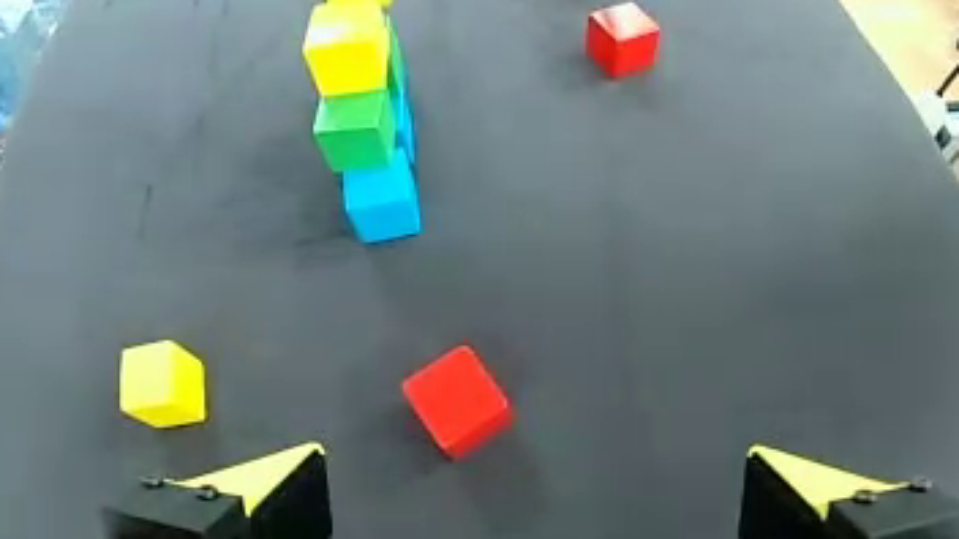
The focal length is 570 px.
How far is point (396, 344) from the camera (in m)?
0.246
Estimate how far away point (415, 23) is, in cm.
35.0
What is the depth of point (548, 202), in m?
0.282
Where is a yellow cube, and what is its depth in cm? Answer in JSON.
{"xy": [159, 371], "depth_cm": 20.5}
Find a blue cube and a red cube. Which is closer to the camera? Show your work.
Blue cube: pixel (382, 205), depth ≈ 24.8 cm
Red cube: pixel (456, 396), depth ≈ 20.5 cm
Comparison: 20.5 < 24.8
Answer: red cube
